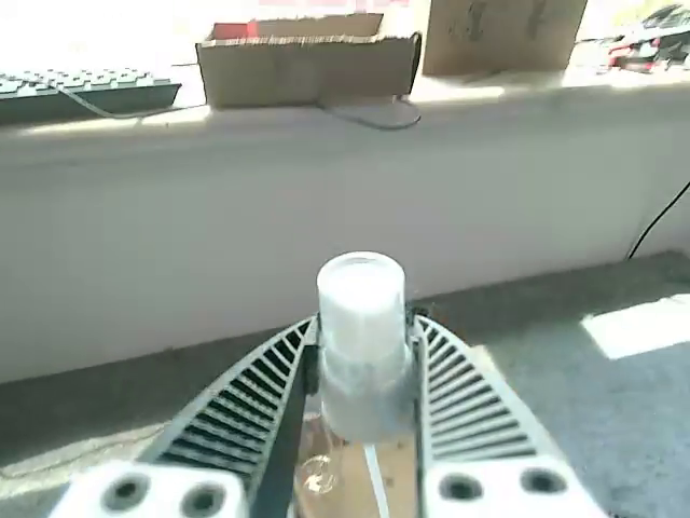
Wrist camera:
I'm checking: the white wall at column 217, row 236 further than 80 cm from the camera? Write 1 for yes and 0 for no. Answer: 0
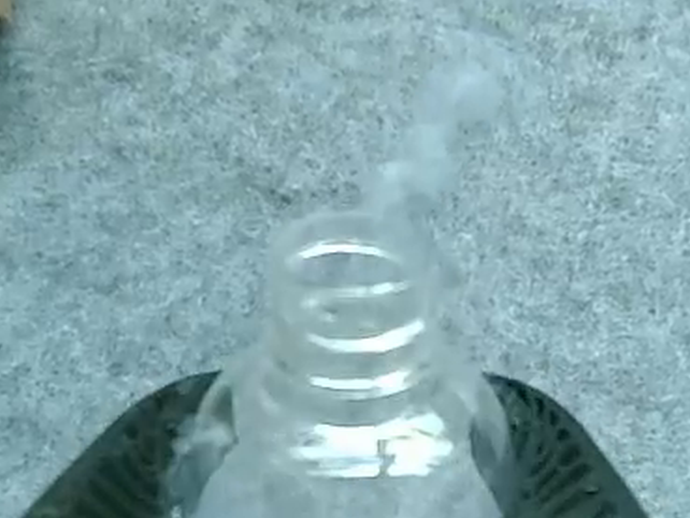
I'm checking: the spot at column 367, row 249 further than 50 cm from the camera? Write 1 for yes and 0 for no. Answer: 0
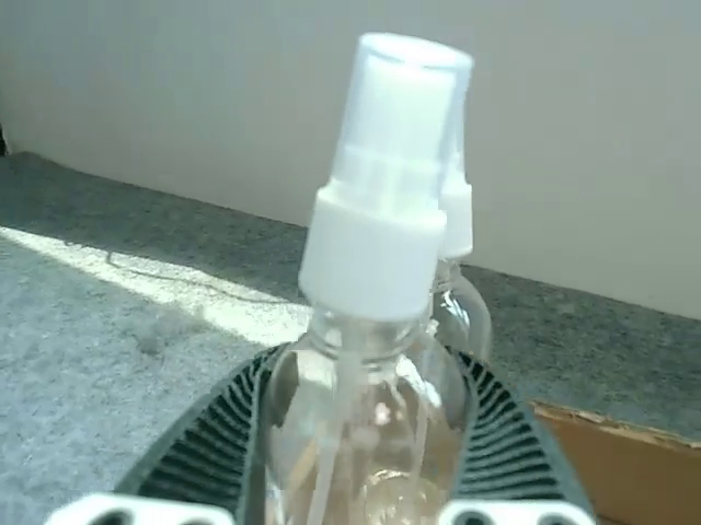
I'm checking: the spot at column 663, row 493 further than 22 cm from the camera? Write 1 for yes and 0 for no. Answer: 0
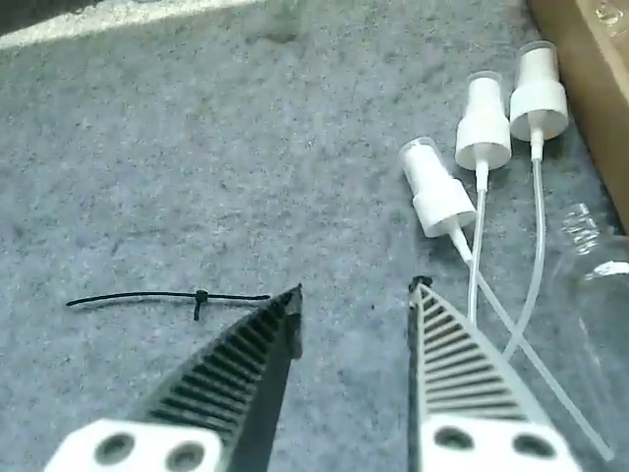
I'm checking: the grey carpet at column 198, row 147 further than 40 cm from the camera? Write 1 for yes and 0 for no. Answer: 0
